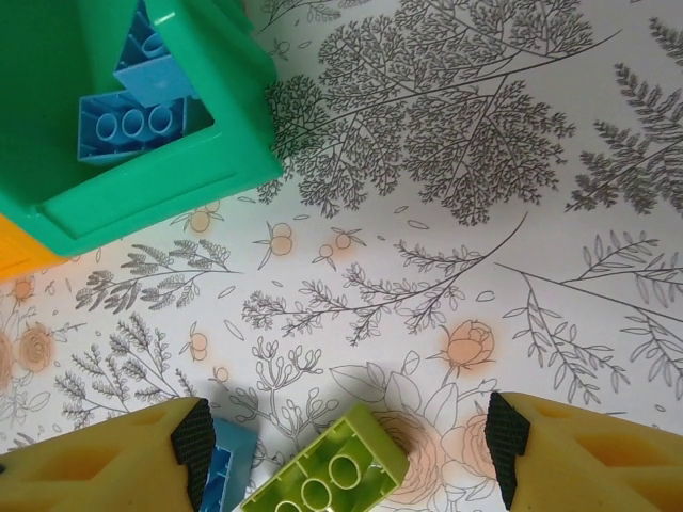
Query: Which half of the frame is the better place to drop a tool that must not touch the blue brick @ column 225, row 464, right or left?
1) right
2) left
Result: 1) right
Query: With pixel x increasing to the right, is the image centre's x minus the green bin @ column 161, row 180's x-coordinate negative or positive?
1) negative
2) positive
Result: 2) positive
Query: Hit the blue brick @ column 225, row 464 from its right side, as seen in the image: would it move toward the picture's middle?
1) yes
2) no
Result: 2) no
